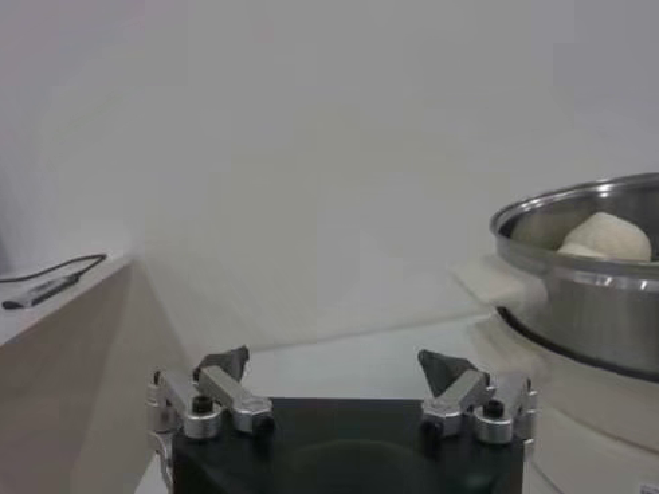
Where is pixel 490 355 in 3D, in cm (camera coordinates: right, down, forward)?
(13.3, 8.9, 36.7)

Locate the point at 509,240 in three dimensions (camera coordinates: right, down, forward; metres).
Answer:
(0.138, -0.005, 0.343)

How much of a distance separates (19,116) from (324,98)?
1.508ft

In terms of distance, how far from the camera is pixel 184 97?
64.0cm

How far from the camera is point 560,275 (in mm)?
294

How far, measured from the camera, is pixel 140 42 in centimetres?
62.3

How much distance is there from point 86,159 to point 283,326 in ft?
1.32

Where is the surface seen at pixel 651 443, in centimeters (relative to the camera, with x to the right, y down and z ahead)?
(20.5, 12.5, 28.4)

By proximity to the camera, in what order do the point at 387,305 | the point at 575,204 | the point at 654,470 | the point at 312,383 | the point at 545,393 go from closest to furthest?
the point at 654,470 → the point at 545,393 → the point at 575,204 → the point at 312,383 → the point at 387,305

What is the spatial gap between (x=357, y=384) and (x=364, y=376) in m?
0.02

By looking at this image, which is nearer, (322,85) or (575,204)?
(575,204)

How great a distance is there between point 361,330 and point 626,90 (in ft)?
1.71

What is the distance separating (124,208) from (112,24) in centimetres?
26.4

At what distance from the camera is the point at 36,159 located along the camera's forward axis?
663mm

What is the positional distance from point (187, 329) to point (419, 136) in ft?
1.58

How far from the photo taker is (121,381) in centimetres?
75.8

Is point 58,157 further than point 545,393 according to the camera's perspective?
Yes

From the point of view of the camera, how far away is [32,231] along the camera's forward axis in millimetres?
690

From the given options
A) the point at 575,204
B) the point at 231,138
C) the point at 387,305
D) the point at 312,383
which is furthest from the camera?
the point at 387,305

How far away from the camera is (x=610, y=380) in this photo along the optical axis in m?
0.29

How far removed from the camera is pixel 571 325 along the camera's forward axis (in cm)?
29.7

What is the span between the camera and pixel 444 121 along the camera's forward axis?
64.4 centimetres
